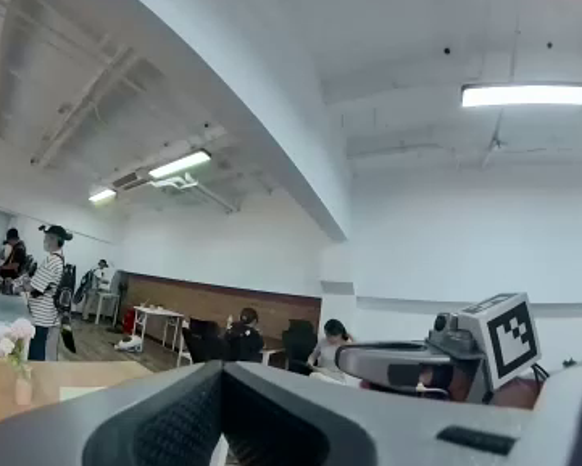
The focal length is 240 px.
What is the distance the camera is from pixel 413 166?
3.257 m

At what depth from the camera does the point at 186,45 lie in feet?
2.526

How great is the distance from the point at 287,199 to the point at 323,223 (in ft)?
4.803

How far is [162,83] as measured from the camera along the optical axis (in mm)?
2265

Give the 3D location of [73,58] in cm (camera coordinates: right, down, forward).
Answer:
(-232.8, -214.8, 173.0)

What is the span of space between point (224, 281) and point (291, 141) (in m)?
3.008

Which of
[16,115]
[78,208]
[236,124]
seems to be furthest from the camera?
[78,208]

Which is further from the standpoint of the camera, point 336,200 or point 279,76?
point 336,200

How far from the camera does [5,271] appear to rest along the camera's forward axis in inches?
77.05

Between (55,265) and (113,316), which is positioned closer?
(55,265)

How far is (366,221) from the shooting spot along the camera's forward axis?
3294 mm

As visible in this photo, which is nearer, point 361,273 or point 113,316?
point 361,273

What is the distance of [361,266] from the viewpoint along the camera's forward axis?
3.158 m

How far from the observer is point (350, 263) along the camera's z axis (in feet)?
9.976

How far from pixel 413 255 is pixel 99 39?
4278mm

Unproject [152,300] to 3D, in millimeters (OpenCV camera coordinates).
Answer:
(-2941, 1498, 4536)

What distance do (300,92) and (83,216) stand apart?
608.6 cm

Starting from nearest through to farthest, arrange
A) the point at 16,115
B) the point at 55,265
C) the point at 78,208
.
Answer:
the point at 55,265 < the point at 16,115 < the point at 78,208

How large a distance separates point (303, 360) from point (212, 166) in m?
3.050

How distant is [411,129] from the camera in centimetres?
276.2

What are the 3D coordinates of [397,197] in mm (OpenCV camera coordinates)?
(1393, -458, 3231)

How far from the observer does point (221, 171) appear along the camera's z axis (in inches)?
147.34

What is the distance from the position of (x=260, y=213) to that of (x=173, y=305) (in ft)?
8.320
